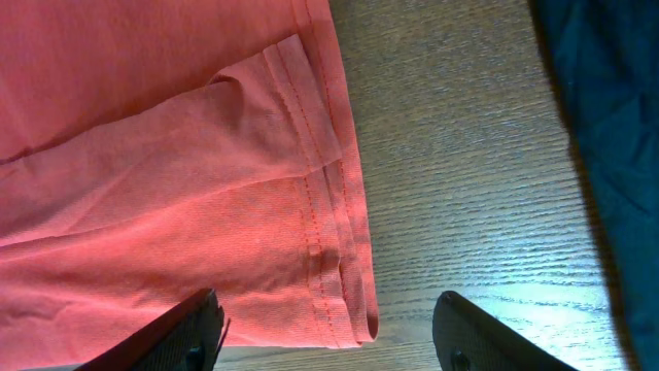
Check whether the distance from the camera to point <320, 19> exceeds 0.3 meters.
no
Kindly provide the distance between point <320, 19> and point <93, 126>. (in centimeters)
11.8 centimeters or so.
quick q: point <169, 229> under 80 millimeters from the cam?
no
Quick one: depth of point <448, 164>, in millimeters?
144 millimeters or so.
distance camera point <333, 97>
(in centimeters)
Its depth is about 13.6 centimeters.
